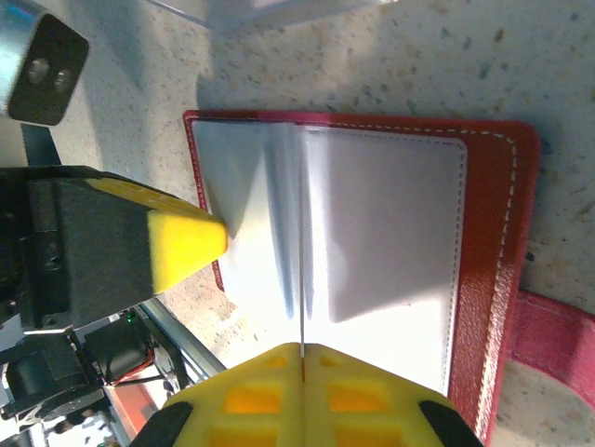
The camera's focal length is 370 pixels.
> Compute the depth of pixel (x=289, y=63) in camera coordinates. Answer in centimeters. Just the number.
12.3
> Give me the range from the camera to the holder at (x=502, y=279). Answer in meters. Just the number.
0.084
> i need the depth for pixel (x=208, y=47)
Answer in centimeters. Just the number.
15.5
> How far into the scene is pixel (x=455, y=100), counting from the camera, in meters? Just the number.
0.086
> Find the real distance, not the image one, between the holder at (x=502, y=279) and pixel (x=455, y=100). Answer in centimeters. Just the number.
4.4
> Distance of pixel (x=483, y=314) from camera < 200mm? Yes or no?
yes
